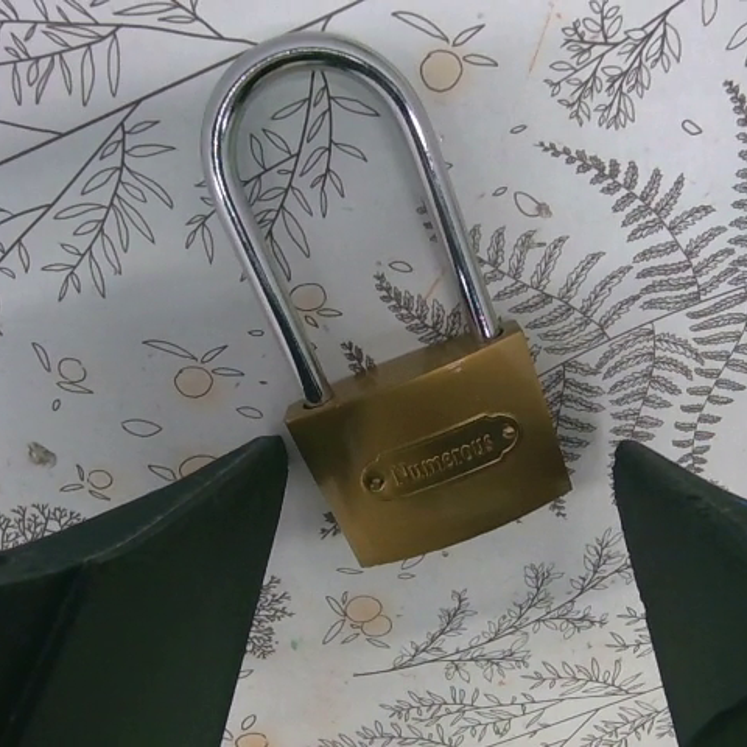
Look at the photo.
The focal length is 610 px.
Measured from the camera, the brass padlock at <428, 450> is 0.139 meters away.
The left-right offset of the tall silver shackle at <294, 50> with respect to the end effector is 0.030 meters left.
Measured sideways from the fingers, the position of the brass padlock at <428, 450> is 0.004 meters left.
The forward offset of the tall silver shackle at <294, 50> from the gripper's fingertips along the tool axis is 0.044 meters.
